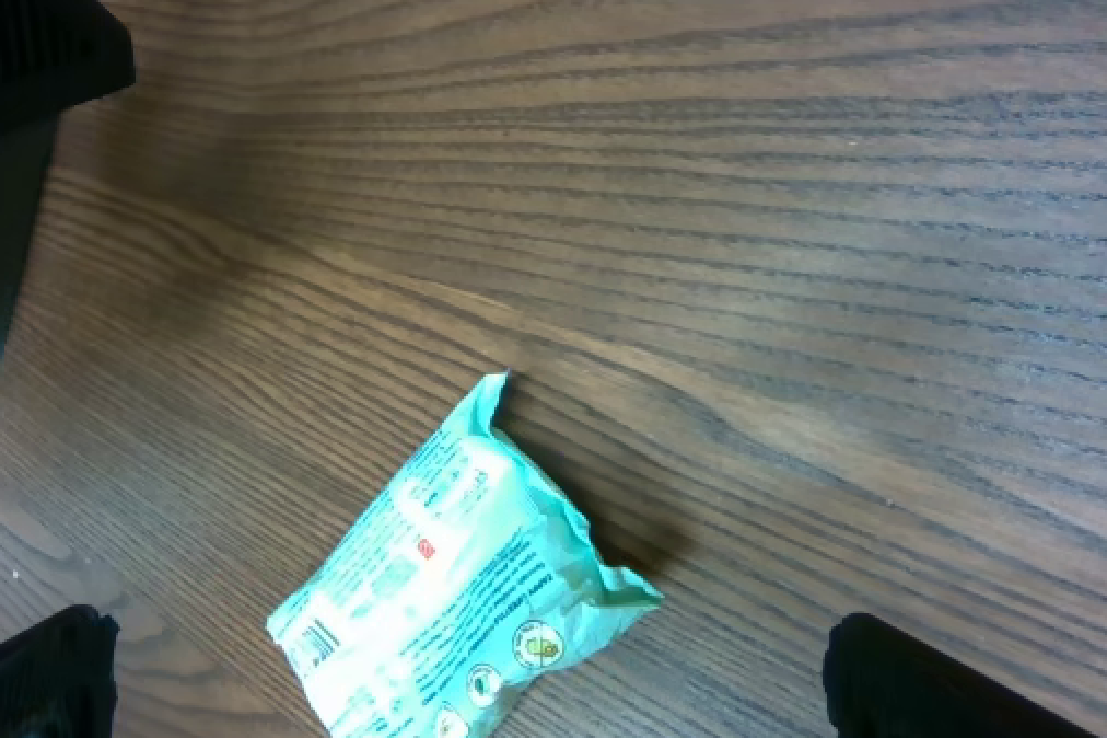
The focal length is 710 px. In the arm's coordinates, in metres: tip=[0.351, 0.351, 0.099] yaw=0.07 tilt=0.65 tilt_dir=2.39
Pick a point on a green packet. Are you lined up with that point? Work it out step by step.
Green packet: pixel (462, 598)
Going straight down, the gripper lands at: (674, 530)
Gap right in the picture ≈ -0.045 m
Gap up in the picture ≈ -0.016 m
Picture right, in the arm's axes = (cos(yaw), sin(yaw)) = (cos(0.07), sin(0.07)) = (0.998, 0.070)
Picture up, in the arm's axes = (-sin(yaw), cos(yaw)) = (-0.070, 0.998)
Move = gap right × picture right + gap up × picture up = -0.045 × (0.998, 0.070) + (-0.016) × (-0.070, 0.998) = (-0.044, -0.019) m
Goal = tip + move = (0.351, 0.351) + (-0.044, -0.019) = (0.307, 0.332) m
Distance to move = √((-0.044)² + (-0.019)²) = 0.048 m
Lined up (within 0.02 m)? 0.048 ≥ 0.02, so no
